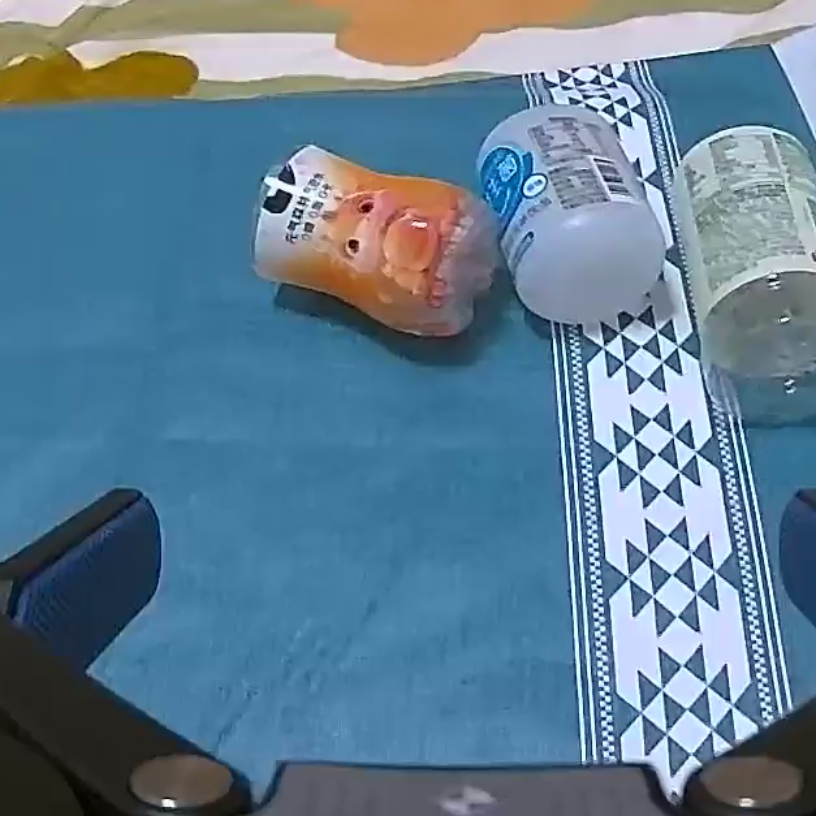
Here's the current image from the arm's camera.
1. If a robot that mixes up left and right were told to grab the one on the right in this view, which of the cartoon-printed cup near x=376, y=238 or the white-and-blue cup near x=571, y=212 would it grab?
the cartoon-printed cup
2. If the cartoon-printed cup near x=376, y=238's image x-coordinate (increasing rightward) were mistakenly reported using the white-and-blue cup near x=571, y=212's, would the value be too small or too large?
too large
